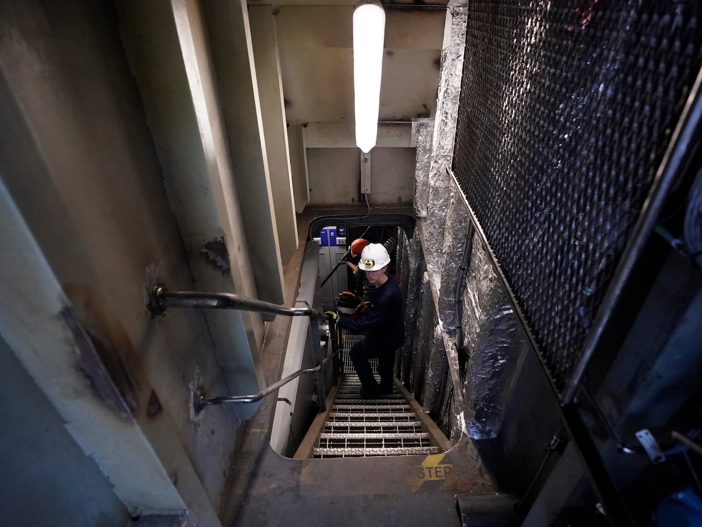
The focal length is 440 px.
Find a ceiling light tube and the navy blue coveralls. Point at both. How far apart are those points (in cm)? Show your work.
Ceiling light tube: pixel (367, 71), depth: about 260.0 cm
Navy blue coveralls: pixel (379, 338), depth: about 464.1 cm
Gap across the image: about 190.5 cm
Depth gap = 464.1 - 260.0 = 204.1 cm
Straight-line distance = sqrt(gap across the image^2 + depth gap^2) = sqrt(190.5^2 + 204.1^2) = 279.2 cm
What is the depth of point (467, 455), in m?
2.65
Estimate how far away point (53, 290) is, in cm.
132.8
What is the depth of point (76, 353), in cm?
142.5
